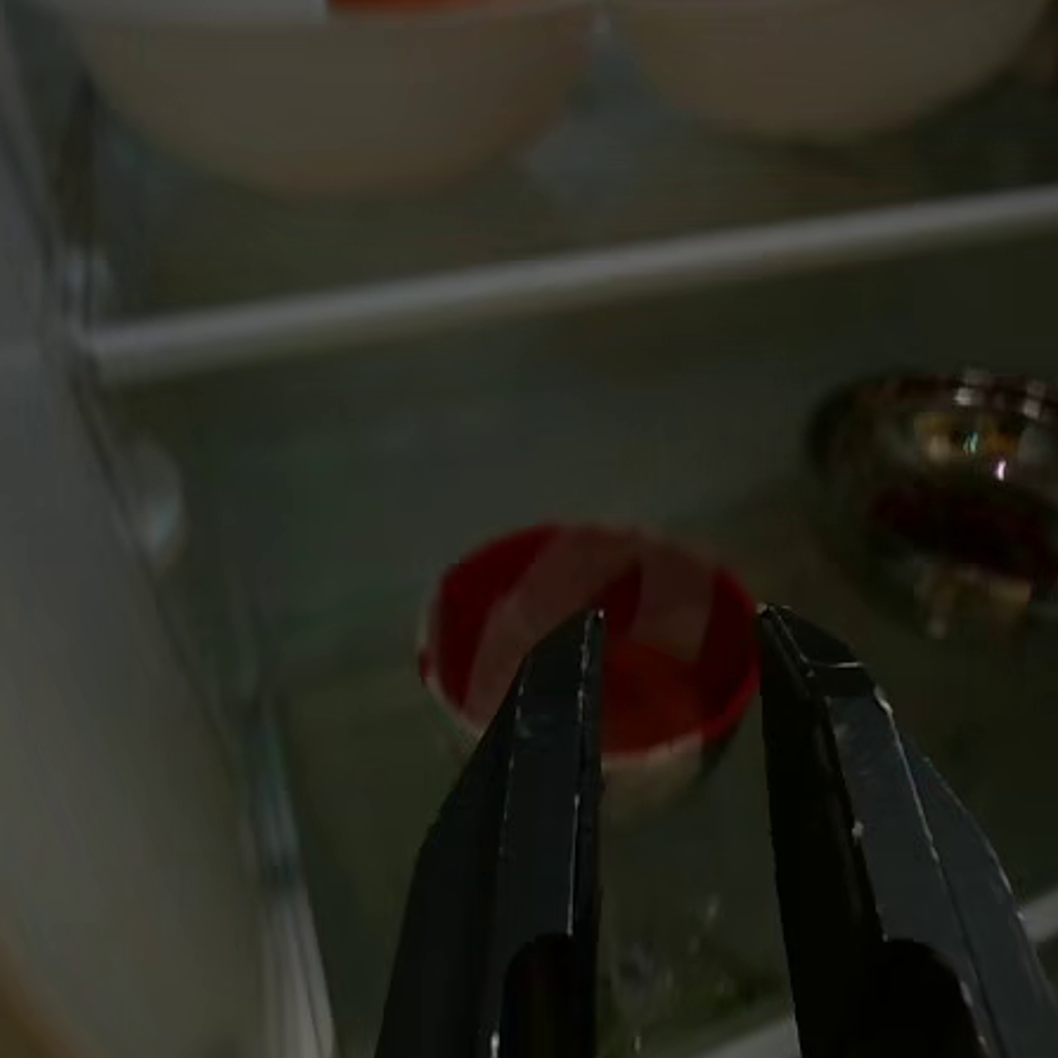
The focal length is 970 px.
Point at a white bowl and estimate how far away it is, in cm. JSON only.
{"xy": [817, 65], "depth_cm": 27.7}
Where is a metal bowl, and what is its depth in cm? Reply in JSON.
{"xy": [985, 500], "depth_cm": 47.0}
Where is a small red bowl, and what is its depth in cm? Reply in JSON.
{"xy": [682, 644], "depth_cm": 38.7}
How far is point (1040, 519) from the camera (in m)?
0.463
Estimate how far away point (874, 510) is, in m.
0.457
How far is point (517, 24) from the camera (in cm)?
23.5
